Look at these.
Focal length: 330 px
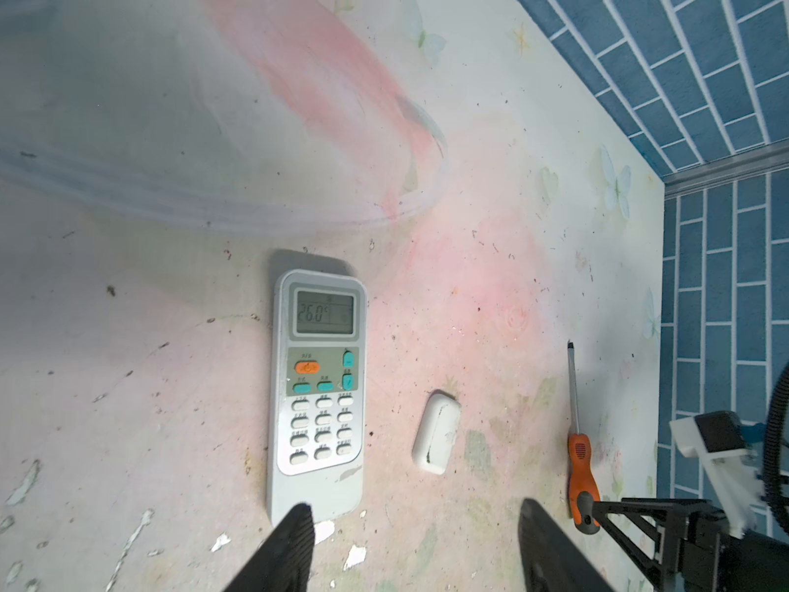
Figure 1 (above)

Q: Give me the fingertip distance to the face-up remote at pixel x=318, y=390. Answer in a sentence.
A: I'd put it at 112 mm.
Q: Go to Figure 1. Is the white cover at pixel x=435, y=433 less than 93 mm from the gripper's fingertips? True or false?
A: false
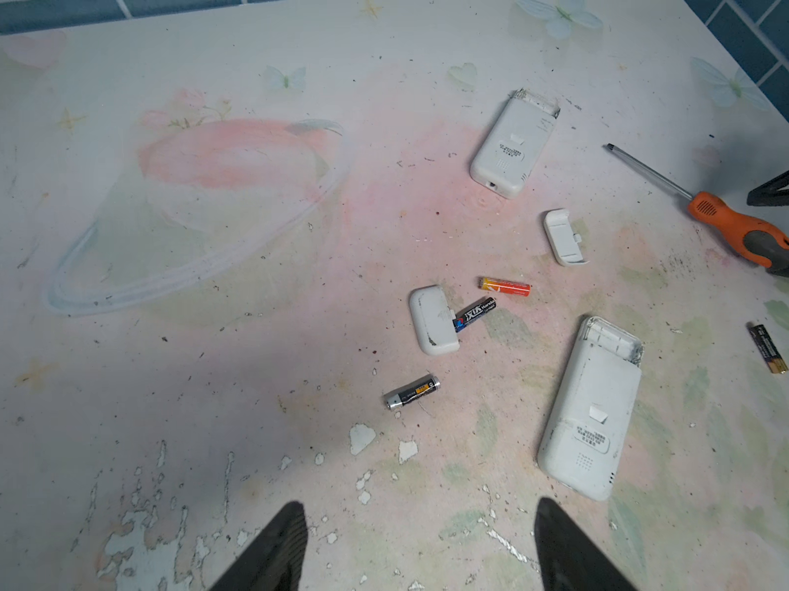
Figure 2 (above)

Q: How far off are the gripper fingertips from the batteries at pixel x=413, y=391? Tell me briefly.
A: Close to 159 mm.
